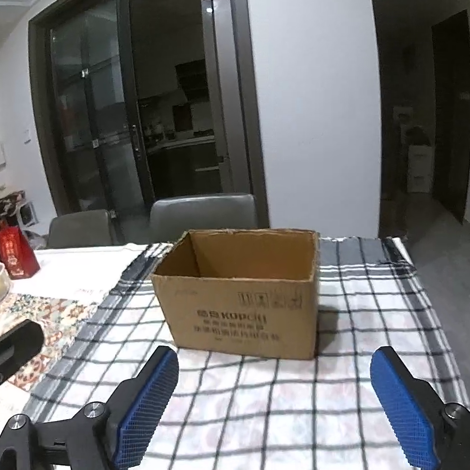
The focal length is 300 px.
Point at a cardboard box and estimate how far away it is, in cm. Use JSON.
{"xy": [239, 292], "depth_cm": 38.4}
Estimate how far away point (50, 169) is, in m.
1.600
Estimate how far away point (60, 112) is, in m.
1.462
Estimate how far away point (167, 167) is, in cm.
345.0
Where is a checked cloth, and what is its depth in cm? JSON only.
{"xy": [271, 460], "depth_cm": 30.3}
